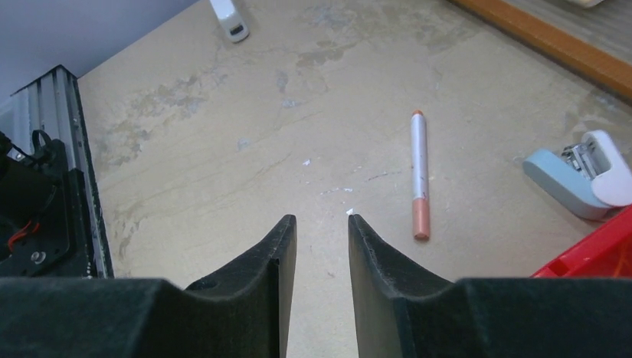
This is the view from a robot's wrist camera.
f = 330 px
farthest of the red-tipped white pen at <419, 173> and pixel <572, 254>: The red-tipped white pen at <419, 173>
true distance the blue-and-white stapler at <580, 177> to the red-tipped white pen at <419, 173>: 112 millimetres
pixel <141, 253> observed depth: 341 millimetres
